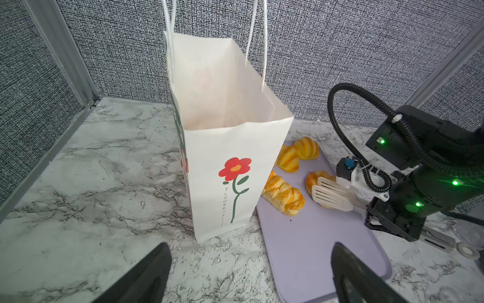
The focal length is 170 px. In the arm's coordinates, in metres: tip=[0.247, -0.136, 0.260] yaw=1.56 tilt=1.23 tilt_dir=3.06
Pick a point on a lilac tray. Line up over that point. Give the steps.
Lilac tray: at (313, 249)
Where the gripper would land: (214, 298)
Gap right in the picture ≈ 0.195 m
Gap up in the picture ≈ 0.078 m
Picture right, in the arm's axes = (cos(yaw), sin(yaw)) = (cos(1.56), sin(1.56)) = (0.011, 1.000)
Picture up, in the arm's axes = (-sin(yaw), cos(yaw)) = (-1.000, 0.011)
Move = gap right × picture right + gap up × picture up = 0.195 × (0.011, 1.000) + 0.078 × (-1.000, 0.011) = (-0.076, 0.196) m
New position = tip + move = (0.247, -0.136) + (-0.076, 0.196) = (0.171, 0.060) m
Length of the move = √((-0.076)² + 0.196²) = 0.210 m
Lined up before the move (within 0.02 m)? 0.210 ≥ 0.02, so no
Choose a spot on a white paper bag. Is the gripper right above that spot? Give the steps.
White paper bag: at (231, 147)
Where the gripper would land: (214, 298)
Gap right in the picture ≈ -0.013 m (as if seen from straight overhead; perspective puts the point's pixel right of the landing spot)
Gap up in the picture ≈ 0.086 m
Picture right, in the arm's axes = (cos(yaw), sin(yaw)) = (cos(1.56), sin(1.56)) = (0.011, 1.000)
Picture up, in the arm's axes = (-sin(yaw), cos(yaw)) = (-1.000, 0.011)
Move = gap right × picture right + gap up × picture up = -0.013 × (0.011, 1.000) + 0.086 × (-1.000, 0.011) = (-0.086, -0.012) m
New position = tip + move = (0.247, -0.136) + (-0.086, -0.012) = (0.161, -0.148) m
Length of the move = √((-0.086)² + (-0.012)²) = 0.087 m
Lined up (within 0.02 m)? 0.087 ≥ 0.02, so no
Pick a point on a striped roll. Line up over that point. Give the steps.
Striped roll: at (283, 194)
Where the gripper would land: (214, 298)
Gap right in the picture ≈ 0.126 m
Gap up in the picture ≈ 0.164 m
Picture right, in the arm's axes = (cos(yaw), sin(yaw)) = (cos(1.56), sin(1.56)) = (0.011, 1.000)
Picture up, in the arm's axes = (-sin(yaw), cos(yaw)) = (-1.000, 0.011)
Move = gap right × picture right + gap up × picture up = 0.126 × (0.011, 1.000) + 0.164 × (-1.000, 0.011) = (-0.163, 0.128) m
New position = tip + move = (0.247, -0.136) + (-0.163, 0.128) = (0.084, -0.008) m
Length of the move = √((-0.163)² + 0.128²) = 0.207 m
Lined up before the move (within 0.02 m)? 0.207 ≥ 0.02, so no
